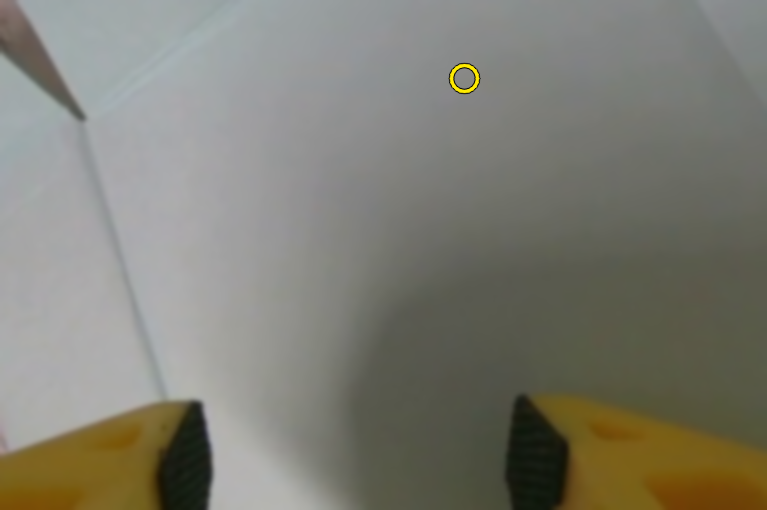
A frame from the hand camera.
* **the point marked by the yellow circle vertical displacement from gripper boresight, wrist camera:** 4 cm up
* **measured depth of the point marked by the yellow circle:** 10 cm
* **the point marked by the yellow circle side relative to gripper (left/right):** right
